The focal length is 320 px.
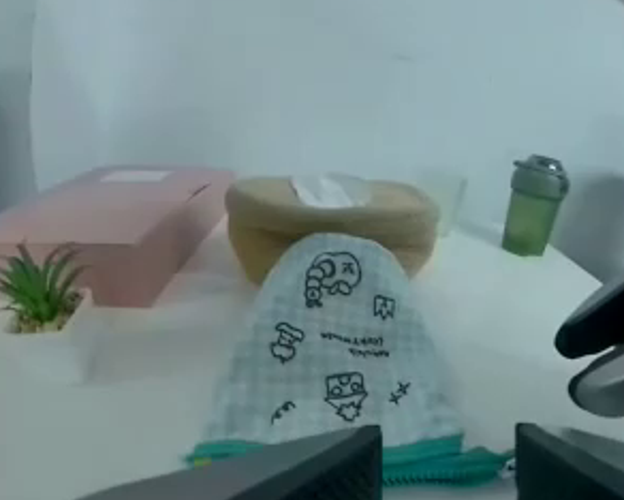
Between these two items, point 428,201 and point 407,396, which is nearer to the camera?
point 407,396

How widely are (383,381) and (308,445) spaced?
0.396ft

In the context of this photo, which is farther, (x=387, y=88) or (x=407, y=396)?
(x=387, y=88)

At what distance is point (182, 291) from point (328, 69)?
1.483ft

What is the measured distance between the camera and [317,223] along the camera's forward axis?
266 millimetres

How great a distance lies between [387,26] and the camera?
1.698ft

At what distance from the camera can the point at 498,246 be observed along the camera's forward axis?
17.26 inches

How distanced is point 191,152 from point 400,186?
0.449 meters

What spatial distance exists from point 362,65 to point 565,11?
1.427 feet

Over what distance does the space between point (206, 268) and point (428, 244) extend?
9.36 inches

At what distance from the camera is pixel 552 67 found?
480 millimetres

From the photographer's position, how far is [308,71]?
0.567 meters

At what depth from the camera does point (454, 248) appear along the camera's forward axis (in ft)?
1.408

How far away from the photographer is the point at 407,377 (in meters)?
0.189

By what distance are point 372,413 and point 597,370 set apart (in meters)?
0.120

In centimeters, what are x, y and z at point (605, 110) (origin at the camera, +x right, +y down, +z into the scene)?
(60.9, -34.0, 48.1)

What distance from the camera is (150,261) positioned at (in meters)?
0.297

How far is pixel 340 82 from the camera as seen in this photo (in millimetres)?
567

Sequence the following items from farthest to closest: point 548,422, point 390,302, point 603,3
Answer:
point 603,3 > point 390,302 > point 548,422

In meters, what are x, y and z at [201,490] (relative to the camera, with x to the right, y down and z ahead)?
(-0.026, 0.047, 0.061)

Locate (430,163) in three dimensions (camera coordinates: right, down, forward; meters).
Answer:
(0.221, -0.175, 0.595)

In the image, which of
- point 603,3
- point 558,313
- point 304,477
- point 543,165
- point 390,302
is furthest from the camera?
point 603,3

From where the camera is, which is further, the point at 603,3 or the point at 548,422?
the point at 603,3
